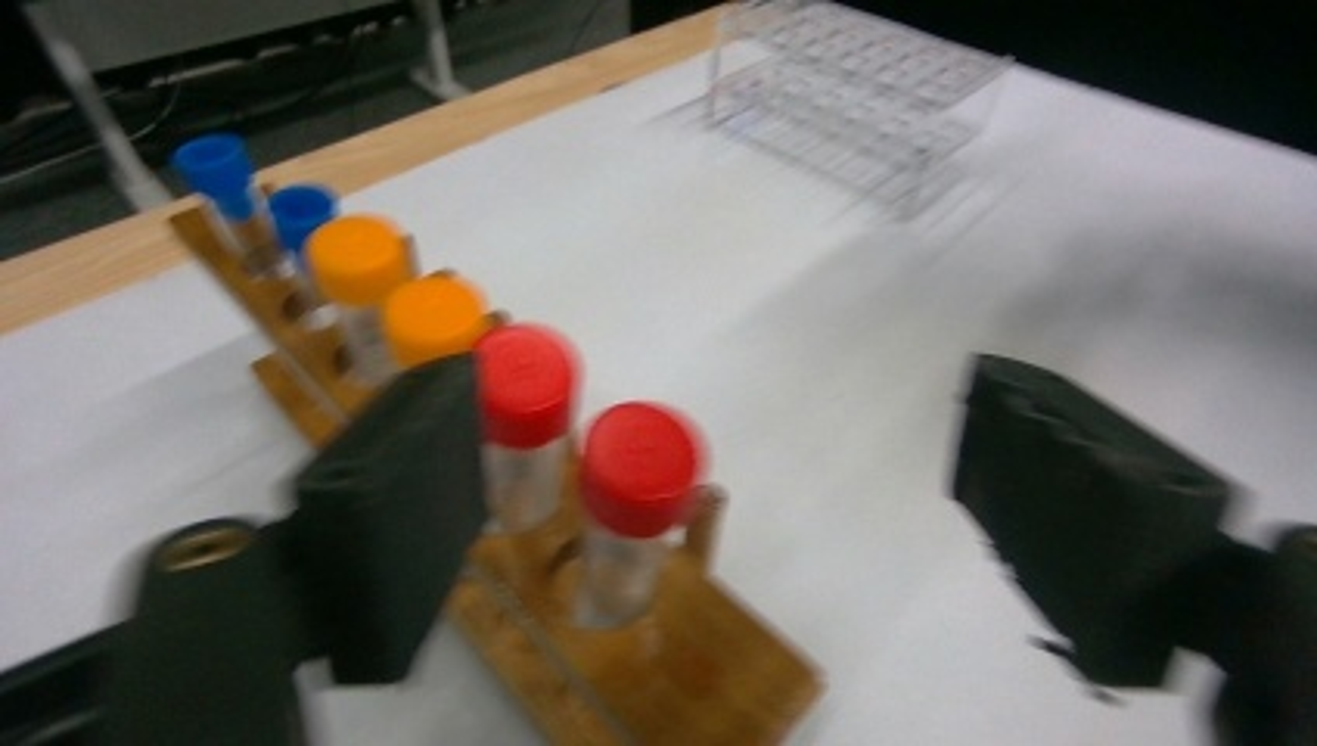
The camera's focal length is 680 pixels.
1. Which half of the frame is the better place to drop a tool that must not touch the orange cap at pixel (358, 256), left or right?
Right.
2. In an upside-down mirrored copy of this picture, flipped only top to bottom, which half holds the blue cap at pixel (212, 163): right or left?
Left.
